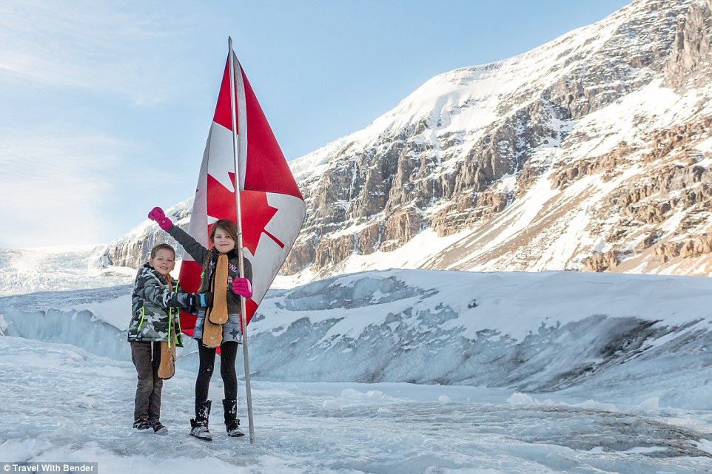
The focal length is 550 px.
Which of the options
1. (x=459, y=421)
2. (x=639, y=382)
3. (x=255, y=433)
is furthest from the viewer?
(x=639, y=382)

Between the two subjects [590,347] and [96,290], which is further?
[96,290]

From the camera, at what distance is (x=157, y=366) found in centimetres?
516

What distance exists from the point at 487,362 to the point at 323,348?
6260mm

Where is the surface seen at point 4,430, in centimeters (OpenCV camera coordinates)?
(-282, 155, 437)

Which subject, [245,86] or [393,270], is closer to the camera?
[245,86]

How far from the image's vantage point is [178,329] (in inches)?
210

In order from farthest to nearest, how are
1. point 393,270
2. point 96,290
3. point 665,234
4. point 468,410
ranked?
1. point 665,234
2. point 96,290
3. point 393,270
4. point 468,410

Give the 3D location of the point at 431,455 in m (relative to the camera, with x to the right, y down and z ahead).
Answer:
(0.59, 1.70, 4.23)

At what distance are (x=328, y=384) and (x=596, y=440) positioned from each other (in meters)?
11.8

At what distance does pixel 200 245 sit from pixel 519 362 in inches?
397

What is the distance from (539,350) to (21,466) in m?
11.9

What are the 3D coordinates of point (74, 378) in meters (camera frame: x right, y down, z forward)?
(-4.93, 2.47, 9.54)

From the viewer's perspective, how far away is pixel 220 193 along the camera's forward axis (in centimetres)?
633

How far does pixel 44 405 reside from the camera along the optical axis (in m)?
5.93

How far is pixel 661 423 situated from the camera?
6250 millimetres

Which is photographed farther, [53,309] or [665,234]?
[665,234]

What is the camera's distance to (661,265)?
71.9 m

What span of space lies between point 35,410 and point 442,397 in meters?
7.03

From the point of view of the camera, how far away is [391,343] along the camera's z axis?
16.7 m

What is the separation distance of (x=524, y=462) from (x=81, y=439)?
3450 mm

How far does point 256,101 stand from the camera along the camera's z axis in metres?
6.20

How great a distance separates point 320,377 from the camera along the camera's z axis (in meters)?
17.2
